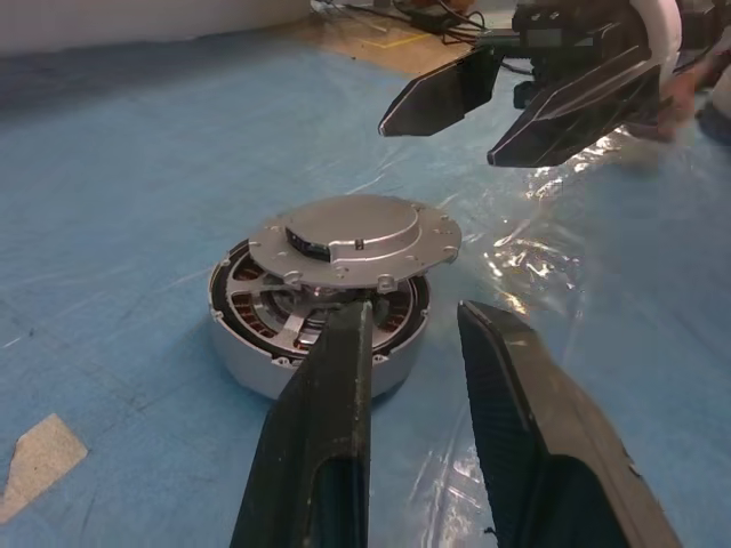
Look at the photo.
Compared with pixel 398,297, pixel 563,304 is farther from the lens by 6.7 centimeters.
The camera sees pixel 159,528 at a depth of 13.9 centimeters.
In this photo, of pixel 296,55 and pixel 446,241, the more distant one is pixel 296,55.
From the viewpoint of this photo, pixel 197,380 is 18.3 centimeters away.
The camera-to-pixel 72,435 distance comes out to 15.8 centimeters.
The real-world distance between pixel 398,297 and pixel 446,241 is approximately 3.0 centimeters.
